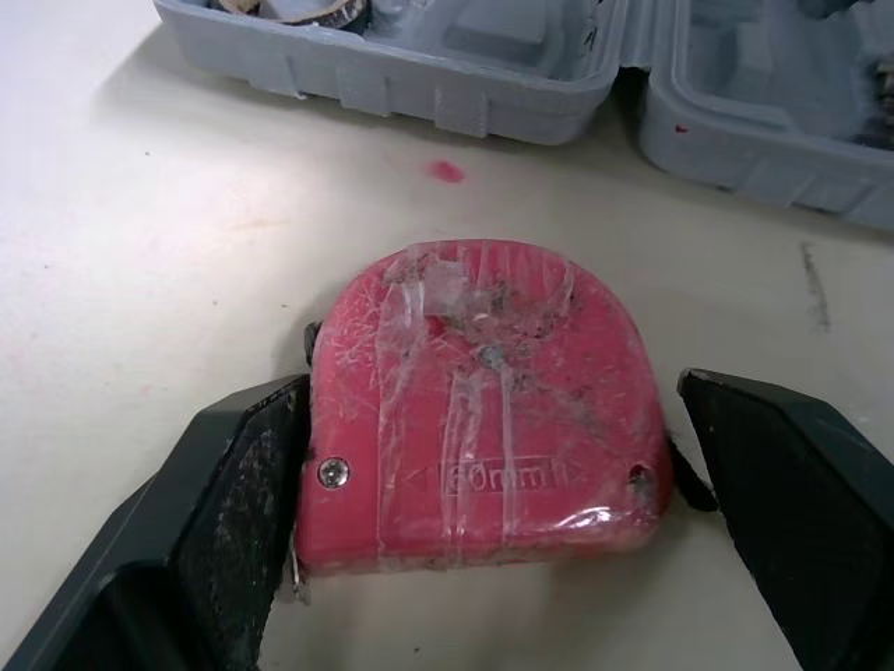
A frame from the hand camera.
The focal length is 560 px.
the red tape measure broader than 2 centimeters
Return a boolean.
True
